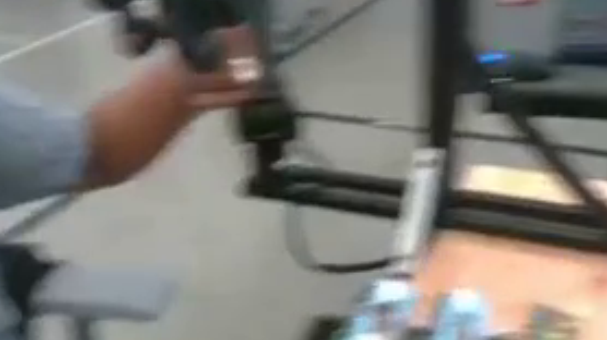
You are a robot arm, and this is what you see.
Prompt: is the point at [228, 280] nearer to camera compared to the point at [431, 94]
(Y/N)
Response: N.

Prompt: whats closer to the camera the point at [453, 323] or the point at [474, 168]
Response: The point at [453, 323].

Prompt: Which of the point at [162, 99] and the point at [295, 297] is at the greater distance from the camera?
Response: The point at [295, 297].

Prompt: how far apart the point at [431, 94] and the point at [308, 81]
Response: 265.9 cm.

